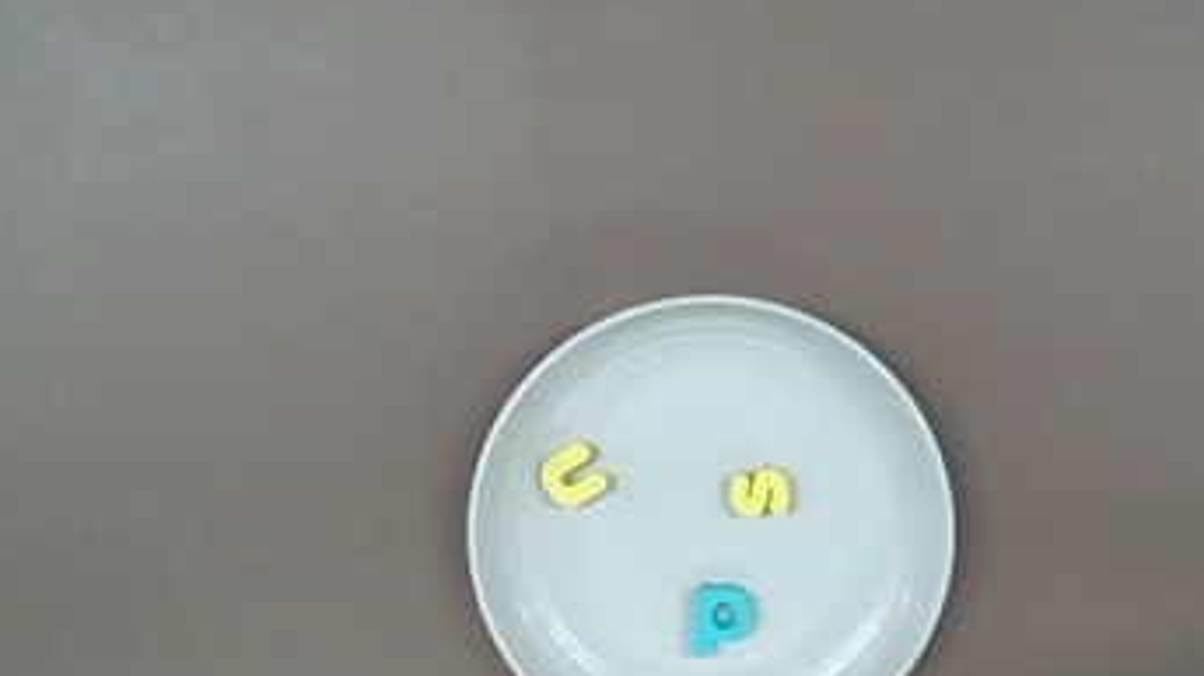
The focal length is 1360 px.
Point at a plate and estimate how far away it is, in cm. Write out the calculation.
Location: (708, 488)
Opposite edges: (470, 532), (953, 532)
Span in pixels = 953 − 470 = 483 px
True span ≈ 19.7 cm
Depth = focal length × true span / span in pixels = 1360 × 19.7 / 483 = 55.5 cm
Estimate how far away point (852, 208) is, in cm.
55.6
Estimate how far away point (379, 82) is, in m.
0.546
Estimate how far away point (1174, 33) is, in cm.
54.7
